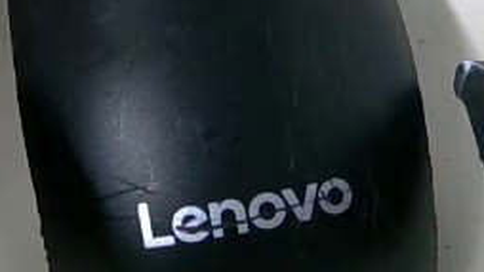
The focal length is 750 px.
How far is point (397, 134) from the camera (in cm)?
9.8
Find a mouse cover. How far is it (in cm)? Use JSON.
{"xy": [218, 124], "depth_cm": 9.4}
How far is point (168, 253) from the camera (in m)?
0.090
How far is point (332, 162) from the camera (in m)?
0.092
